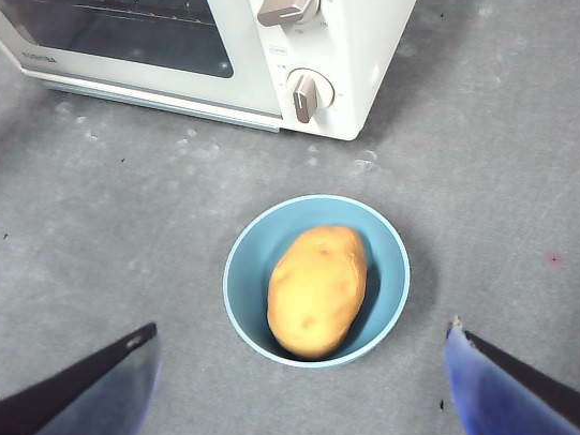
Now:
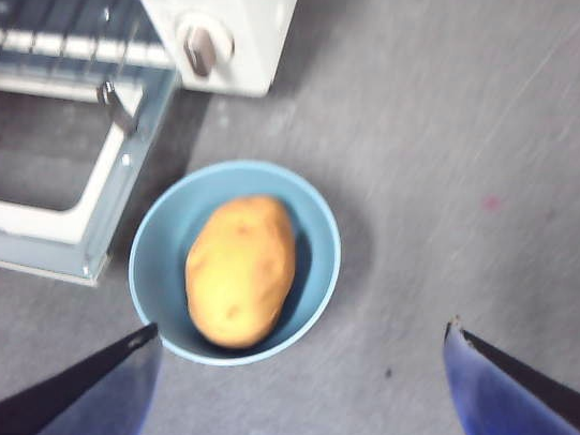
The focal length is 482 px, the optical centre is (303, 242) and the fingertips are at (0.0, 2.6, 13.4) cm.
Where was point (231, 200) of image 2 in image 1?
[315, 227]
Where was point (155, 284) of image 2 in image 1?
[243, 292]
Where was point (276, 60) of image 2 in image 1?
[366, 112]
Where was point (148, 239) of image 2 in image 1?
[240, 253]
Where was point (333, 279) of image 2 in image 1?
[401, 305]
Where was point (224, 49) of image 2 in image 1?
[325, 99]
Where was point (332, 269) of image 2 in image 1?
[400, 296]
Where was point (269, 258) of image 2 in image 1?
[345, 279]
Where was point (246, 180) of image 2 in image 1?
[329, 211]
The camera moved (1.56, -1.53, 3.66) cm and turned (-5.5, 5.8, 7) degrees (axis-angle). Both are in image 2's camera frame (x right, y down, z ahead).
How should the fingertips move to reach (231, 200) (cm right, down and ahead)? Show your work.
In image 1: (315, 227)
Lens distortion: small
Corrected for the turn = (315, 227) rotated by (5.5, -5.8, -7) degrees = (261, 182)
Parallax in x = 261 - 231 = 30 px
Pixels from centre = 261 - 303 = -42 px
Depth = (focal length * move right - pixels from centre * move ahead) / parallax = (482 * 1.56 - (-42) * 3.66) / 30 = (751.92 - (-153.72)) / 30 = 905.64 / 30 = 30.2 cm
Right of the camera = (x - centre x) * depth / focal length = (231 - 303) * 30.2 / 482 = -4.5 cm
Down from the camera = (y - centre y) * depth / focal length = (200 - 242) * 30.2 / 482 = -2.6 cm
From the fingertips = (right, down, depth) - fingertips = (-4.5, -2.6, 30.2) - (0.0, 2.6, 13.4) = (-4.5, -5.2, 16.8) cm
Is that point where the fingertips would close? no
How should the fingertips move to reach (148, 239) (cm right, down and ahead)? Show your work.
In image 1: (240, 253)
Lens distortion: small
Corrected for the turn = (240, 253) rotated by (5.5, -5.8, -7) degrees = (188, 217)
Parallax in x = 188 - 148 = 40 px
Pixels from centre = 188 - 303 = -115 px
Depth = (focal length * move right - pixels from centre * move ahead) / parallax = (482 * 1.56 - (-115) * 3.66) / 40 = (751.92 - (-420.9)) / 40 = 1172.82 / 40 = 29.3 cm
Right of the camera = (x - centre x) * depth / focal length = (148 - 303) * 29.3 / 482 = -9.4 cm
Down from the camera = (y - centre y) * depth / focal length = (239 - 242) * 29.3 / 482 = -0.2 cm
From the fingertips = (right, down, depth) - fingertips = (-9.4, -0.2, 29.3) - (0.0, 2.6, 13.4) = (-9.4, -2.8, 15.9) cm
Is that point where the fingertips would close? no
